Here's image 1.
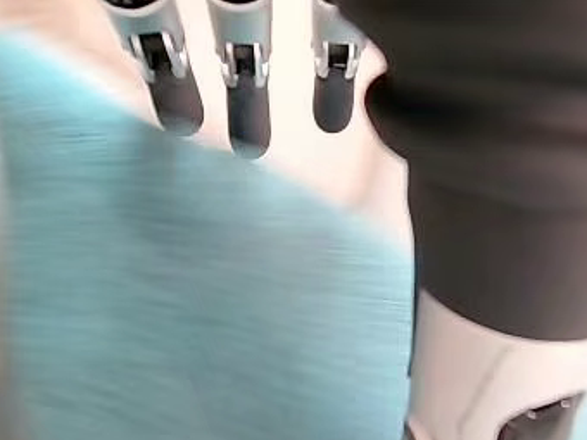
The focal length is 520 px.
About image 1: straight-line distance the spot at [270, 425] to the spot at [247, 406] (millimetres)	9
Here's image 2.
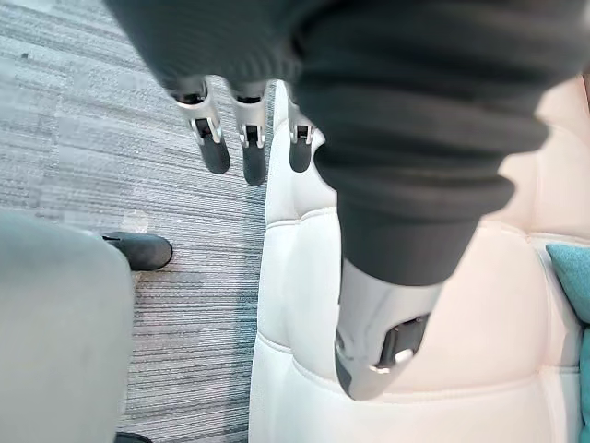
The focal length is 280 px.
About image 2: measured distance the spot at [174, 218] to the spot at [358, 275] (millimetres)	549
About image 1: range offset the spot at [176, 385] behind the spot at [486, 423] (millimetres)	80
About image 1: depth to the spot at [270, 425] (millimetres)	150
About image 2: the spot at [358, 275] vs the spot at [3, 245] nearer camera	spot at [358, 275]
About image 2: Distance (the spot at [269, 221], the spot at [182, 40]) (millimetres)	490
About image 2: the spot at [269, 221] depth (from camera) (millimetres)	552
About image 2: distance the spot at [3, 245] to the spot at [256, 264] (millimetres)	487
